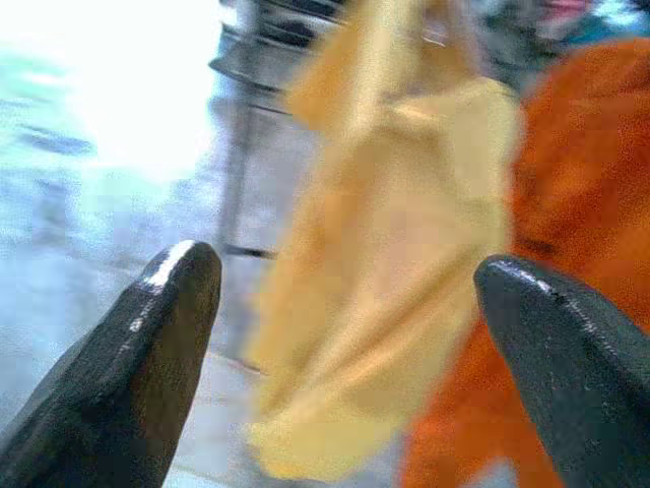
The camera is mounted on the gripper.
Check whether point (626, 420) lies at a greater depth than point (514, 355).

no

Check whether point (35, 302) lies at a greater depth than point (205, 321).

yes

Need depth of point (532, 319) from the camera.

0.080 m

Camera-to-point (611, 446) range?

0.061 m

how far away is point (35, 302) from point (532, 319)

0.942 m

What's the camera depth reading for point (619, 434)?

0.060 m

